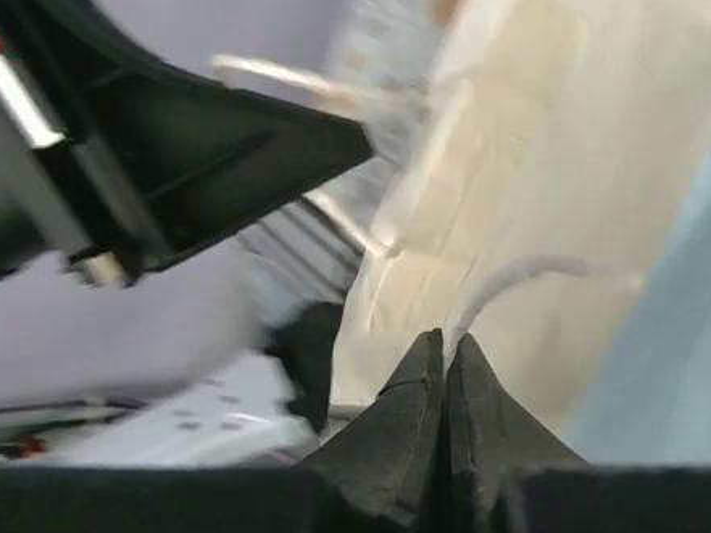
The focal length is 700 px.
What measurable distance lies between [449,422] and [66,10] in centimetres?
19.5

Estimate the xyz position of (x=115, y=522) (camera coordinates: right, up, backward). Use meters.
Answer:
(-0.011, -0.012, -0.034)

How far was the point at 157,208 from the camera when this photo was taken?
0.24 meters

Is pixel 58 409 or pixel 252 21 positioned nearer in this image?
pixel 252 21

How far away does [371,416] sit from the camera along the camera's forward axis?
9.8 centimetres

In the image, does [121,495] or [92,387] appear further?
[92,387]

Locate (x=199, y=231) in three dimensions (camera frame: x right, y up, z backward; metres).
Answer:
(-0.052, 0.012, -0.246)

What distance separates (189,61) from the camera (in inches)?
26.34

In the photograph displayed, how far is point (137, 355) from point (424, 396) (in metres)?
0.76

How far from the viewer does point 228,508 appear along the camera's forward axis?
0.03 m

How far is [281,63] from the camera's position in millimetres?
721

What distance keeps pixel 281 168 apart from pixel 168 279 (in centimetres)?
56.9

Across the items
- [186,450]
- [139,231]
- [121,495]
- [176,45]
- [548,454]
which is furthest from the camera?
[176,45]

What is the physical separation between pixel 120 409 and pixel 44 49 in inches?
25.84

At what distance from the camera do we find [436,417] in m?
0.10

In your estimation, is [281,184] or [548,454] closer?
[548,454]

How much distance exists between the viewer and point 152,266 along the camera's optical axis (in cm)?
23.8

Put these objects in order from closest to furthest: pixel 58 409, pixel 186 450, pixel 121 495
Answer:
pixel 121 495
pixel 186 450
pixel 58 409

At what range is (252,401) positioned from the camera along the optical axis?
48.2 centimetres

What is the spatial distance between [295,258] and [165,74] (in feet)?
1.64

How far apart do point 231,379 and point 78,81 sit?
0.29 metres

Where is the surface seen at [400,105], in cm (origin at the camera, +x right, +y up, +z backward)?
(4.3, 14.6, -63.3)

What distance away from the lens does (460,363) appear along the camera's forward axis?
0.12 m
